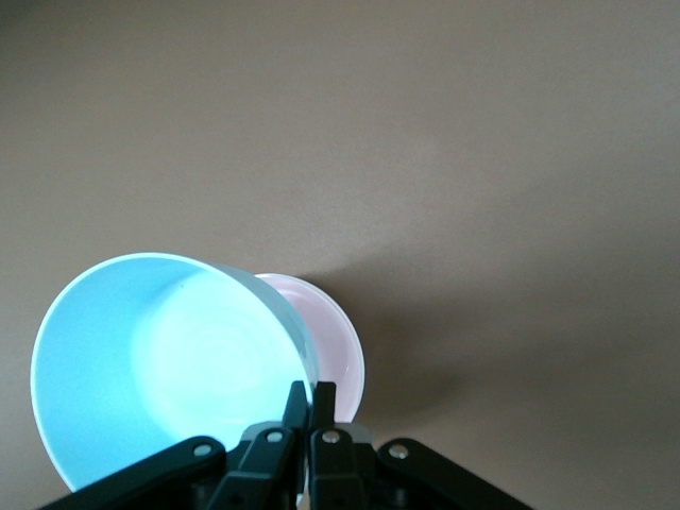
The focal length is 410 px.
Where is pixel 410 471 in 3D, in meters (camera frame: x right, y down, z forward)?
(0.017, 0.053, 0.101)

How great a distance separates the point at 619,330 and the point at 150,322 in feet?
0.909

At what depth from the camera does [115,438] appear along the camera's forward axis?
175 mm

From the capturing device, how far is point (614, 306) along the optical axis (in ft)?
0.857

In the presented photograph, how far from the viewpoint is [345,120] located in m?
0.296

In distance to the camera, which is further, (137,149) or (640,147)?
(137,149)

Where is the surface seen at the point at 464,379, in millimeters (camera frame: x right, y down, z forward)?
(83, 83, 278)

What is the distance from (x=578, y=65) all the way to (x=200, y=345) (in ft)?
0.943

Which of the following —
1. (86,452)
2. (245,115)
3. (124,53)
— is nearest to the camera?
(86,452)

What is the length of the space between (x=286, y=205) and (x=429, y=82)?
133 mm

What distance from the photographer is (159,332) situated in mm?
194

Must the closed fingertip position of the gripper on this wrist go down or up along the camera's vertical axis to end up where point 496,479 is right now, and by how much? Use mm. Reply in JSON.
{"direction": "down", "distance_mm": 90}

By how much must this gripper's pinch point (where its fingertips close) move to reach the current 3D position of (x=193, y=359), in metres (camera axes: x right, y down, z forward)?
(-0.060, -0.011, 0.031)

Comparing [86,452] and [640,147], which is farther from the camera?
[640,147]

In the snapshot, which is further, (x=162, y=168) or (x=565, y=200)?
(x=162, y=168)

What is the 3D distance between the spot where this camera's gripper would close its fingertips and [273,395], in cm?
3.5

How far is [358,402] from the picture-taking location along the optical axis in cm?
27.6

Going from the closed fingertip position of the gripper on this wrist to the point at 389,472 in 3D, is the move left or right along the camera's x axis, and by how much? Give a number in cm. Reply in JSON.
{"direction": "right", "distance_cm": 2.3}

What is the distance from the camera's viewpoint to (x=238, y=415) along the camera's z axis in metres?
0.194

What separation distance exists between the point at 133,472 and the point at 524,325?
24.2 centimetres

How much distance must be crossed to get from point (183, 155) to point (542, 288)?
0.280 meters

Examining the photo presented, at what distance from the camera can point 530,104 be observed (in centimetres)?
27.2

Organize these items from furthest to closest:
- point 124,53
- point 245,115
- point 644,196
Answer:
1. point 124,53
2. point 245,115
3. point 644,196

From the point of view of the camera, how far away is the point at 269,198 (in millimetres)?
306

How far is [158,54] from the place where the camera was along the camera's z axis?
0.327 metres

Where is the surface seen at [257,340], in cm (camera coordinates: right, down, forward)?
(-3.9, 3.9, 18.9)

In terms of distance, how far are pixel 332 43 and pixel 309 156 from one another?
8.5cm
